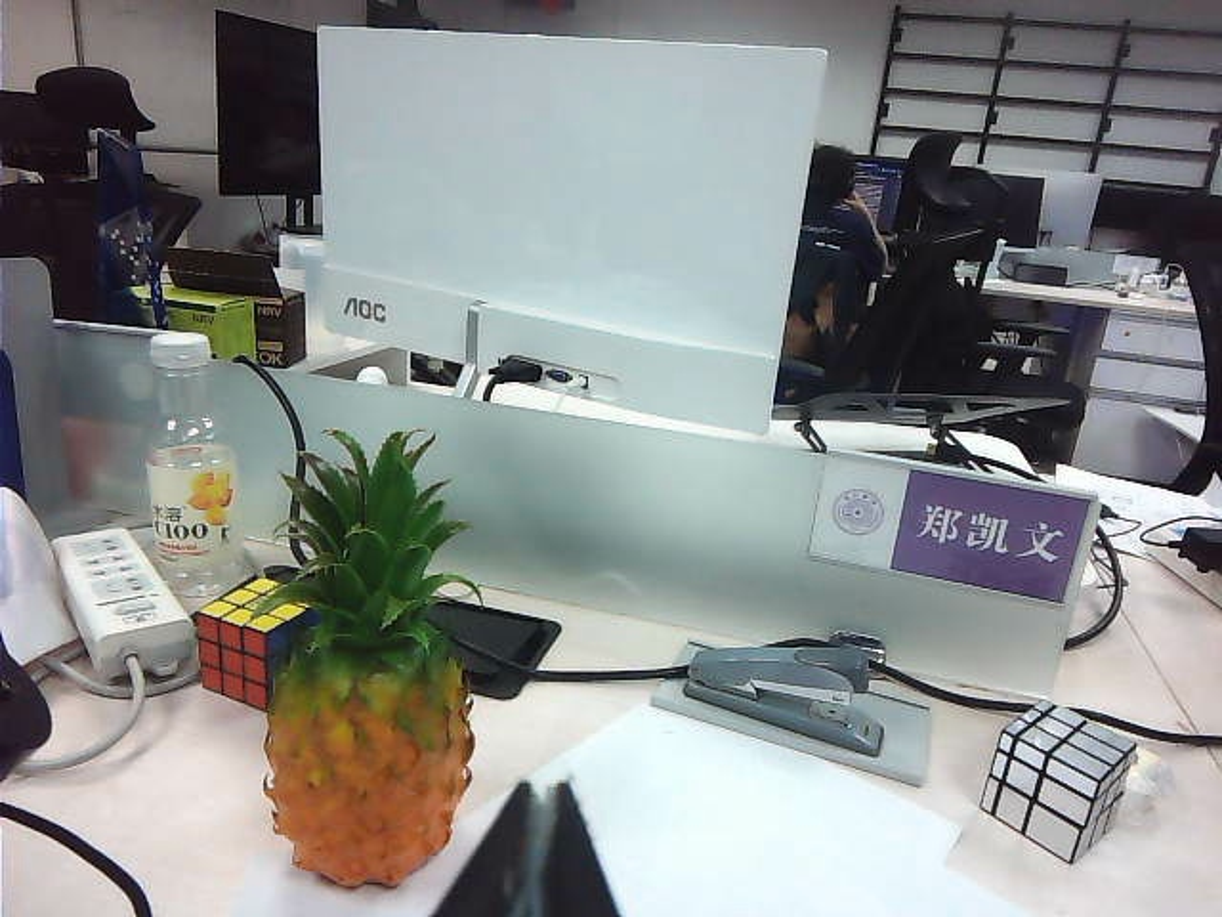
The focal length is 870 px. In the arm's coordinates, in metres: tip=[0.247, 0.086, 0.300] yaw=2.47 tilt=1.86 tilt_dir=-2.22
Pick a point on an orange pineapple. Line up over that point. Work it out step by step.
Orange pineapple: pixel (371, 702)
Where the gripper would land: below the picture
Error right in the picture ~ -0.098 m
Error up in the picture ~ 0.271 m
Picture right, in the arm's axes = (cos(yaw), sin(yaw)) = (cos(2.47), sin(2.47)) = (-0.783, 0.622)
Picture up, in the arm's axes = (-sin(yaw), cos(yaw)) = (-0.622, -0.783)
Move = error right * picture right + error up * picture up = -0.098 * (-0.783, 0.622) + 0.271 * (-0.622, -0.783) = (-0.092, -0.273) m
Goal = tip + move = (0.247, 0.086) + (-0.092, -0.273) = (0.155, -0.187) m
Distance to move = sqrt((-0.092)**2 + (-0.273)**2) = 0.288 m
Lined up already (within 0.02 m)? 0.288 >= 0.02, so no
